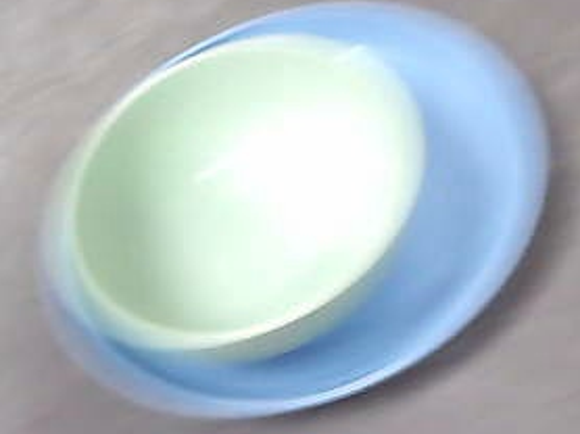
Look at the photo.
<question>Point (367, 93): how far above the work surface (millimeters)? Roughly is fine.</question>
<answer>53 millimetres</answer>
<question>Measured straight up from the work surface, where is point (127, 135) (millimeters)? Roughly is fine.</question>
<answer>52 millimetres</answer>
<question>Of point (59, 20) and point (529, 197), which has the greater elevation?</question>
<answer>point (529, 197)</answer>
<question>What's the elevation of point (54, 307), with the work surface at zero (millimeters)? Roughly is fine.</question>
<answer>0 millimetres</answer>
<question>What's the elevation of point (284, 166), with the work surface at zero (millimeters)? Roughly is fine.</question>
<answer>17 millimetres</answer>
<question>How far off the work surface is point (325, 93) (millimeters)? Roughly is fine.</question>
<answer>46 millimetres</answer>
